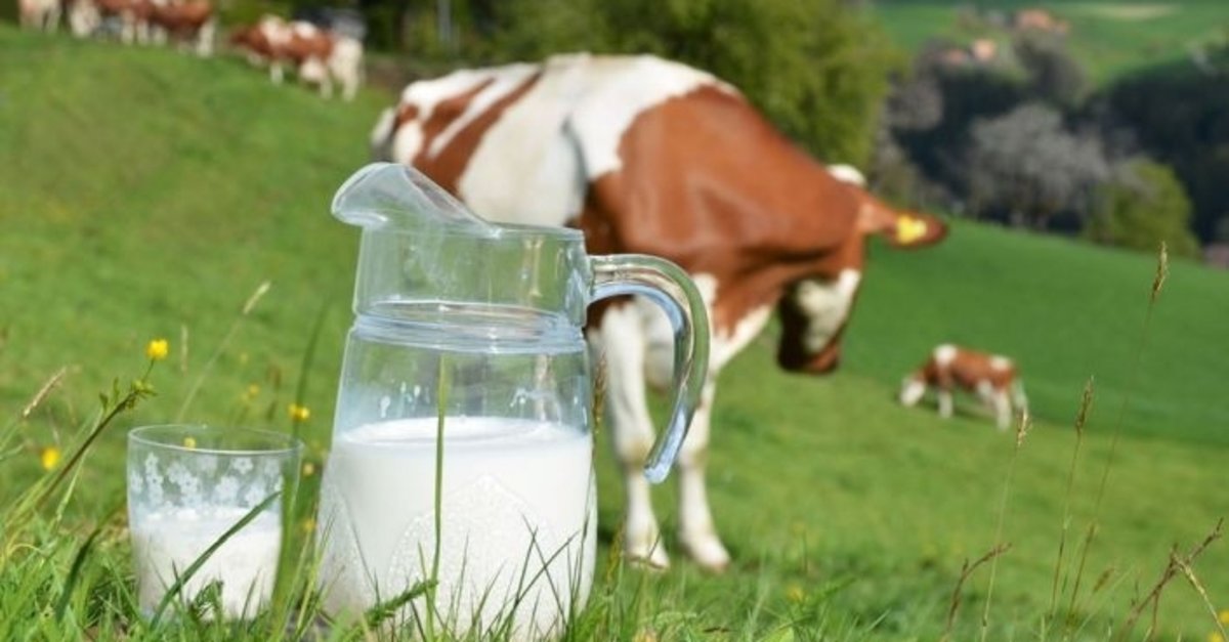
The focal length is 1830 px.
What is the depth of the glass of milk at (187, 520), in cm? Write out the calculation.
Endpoints: (226, 427), (226, 618)
Physical size ~ 22.3 cm
Apparent size = 618 - 427 = 191 px
Depth = focal length * physical size / apparent size = 1830 * 22.3 / 191 = 213.7 cm
